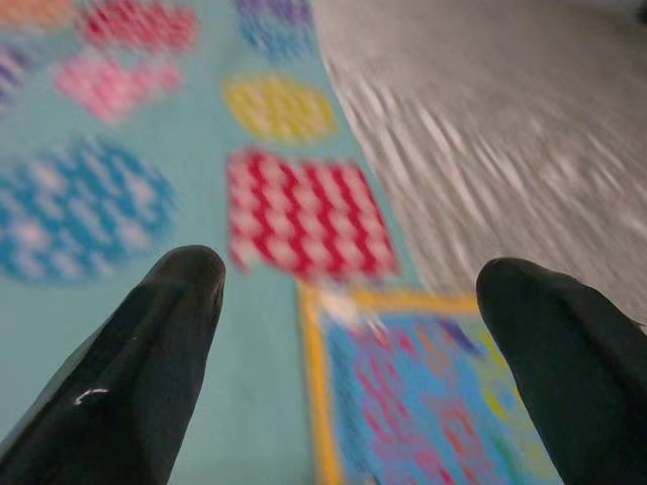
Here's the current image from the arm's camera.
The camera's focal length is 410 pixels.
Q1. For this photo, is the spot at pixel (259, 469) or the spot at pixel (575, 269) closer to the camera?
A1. Closer: the spot at pixel (259, 469)

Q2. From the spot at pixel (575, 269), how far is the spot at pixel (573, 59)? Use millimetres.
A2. Just about 712 mm.

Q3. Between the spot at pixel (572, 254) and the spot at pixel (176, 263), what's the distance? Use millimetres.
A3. The distance is about 418 mm.

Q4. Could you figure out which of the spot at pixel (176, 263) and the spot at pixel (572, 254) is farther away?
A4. Looks like the spot at pixel (572, 254).

